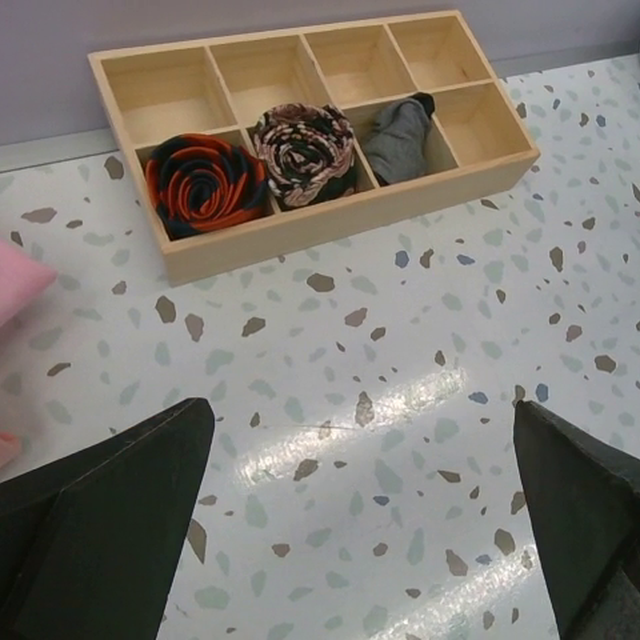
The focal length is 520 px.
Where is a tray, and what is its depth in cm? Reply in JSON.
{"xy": [211, 86], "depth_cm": 38.9}
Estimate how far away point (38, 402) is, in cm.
32.0
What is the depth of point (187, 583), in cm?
31.0
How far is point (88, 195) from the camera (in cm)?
37.1
